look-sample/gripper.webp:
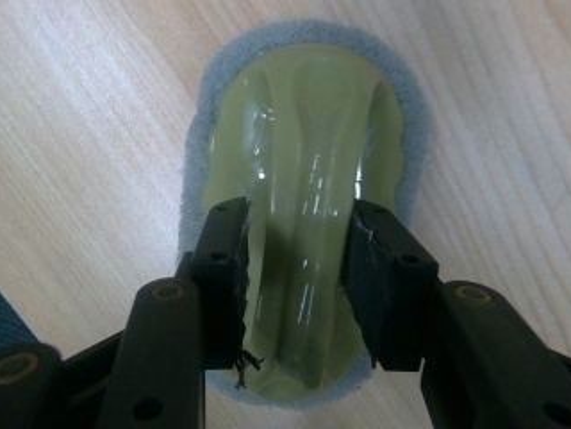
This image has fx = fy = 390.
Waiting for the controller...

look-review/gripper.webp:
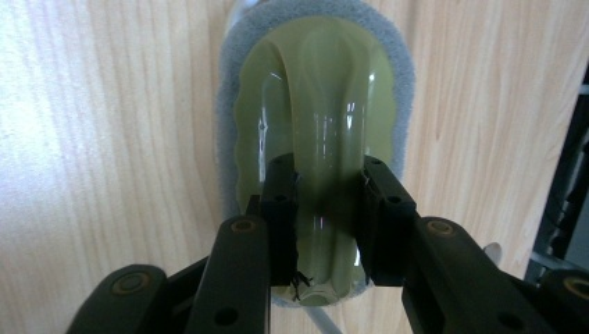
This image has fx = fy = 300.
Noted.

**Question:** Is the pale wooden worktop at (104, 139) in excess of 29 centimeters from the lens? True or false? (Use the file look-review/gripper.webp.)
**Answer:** false

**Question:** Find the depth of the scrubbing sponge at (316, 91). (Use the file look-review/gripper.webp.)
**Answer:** 8.8 centimeters

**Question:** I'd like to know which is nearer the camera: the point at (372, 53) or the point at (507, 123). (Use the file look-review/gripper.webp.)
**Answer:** the point at (372, 53)

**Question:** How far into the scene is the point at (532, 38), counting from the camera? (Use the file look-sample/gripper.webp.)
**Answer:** 14.4 centimeters

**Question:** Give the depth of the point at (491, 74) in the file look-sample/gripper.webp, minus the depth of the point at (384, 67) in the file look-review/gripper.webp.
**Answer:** 5.0 centimeters

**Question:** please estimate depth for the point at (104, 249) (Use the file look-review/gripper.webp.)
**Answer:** 14.5 centimeters

